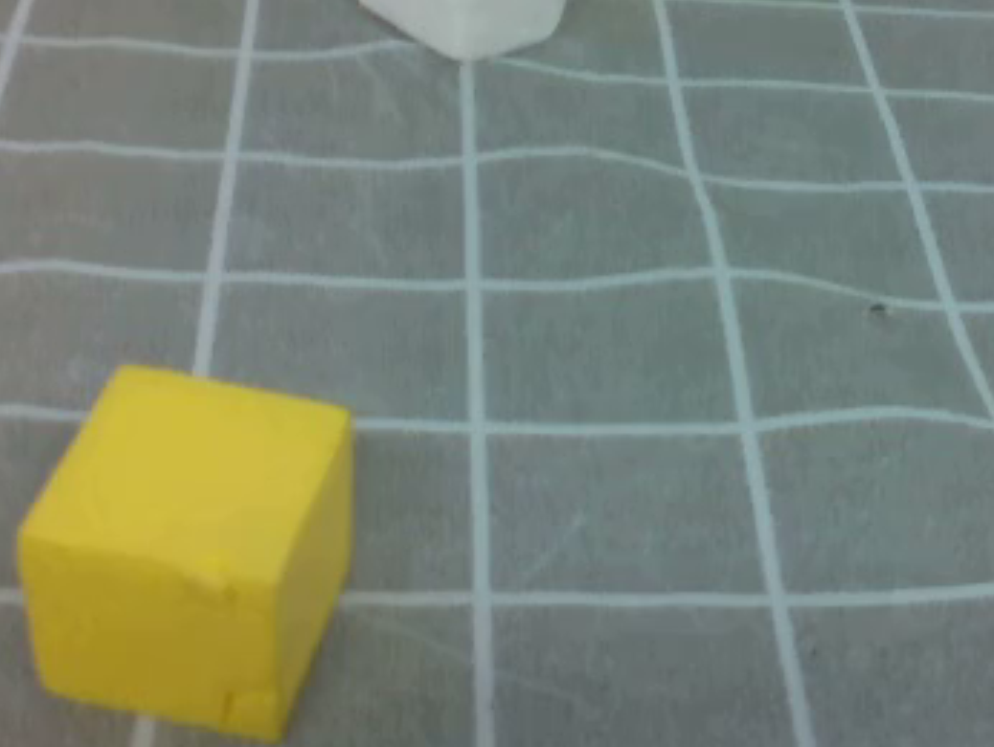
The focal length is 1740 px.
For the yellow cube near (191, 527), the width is 4.5 centimetres.
